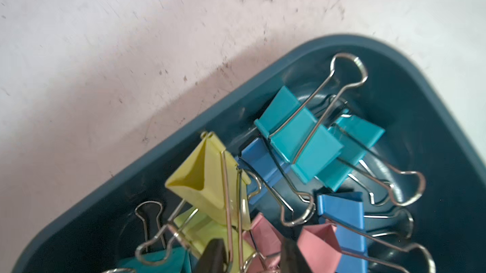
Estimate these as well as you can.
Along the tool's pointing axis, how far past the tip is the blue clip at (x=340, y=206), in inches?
2.2 in
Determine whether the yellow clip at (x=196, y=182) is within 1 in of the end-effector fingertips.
Nope
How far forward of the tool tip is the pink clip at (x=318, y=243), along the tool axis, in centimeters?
3.3 cm
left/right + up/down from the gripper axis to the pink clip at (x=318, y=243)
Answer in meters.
Right 0.042 m, then down 0.038 m
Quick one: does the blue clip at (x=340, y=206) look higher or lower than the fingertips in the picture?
Higher
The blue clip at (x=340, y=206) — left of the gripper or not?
Nope
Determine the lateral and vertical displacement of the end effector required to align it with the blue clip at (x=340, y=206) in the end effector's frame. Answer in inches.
Right 2.5 in, then down 1.3 in
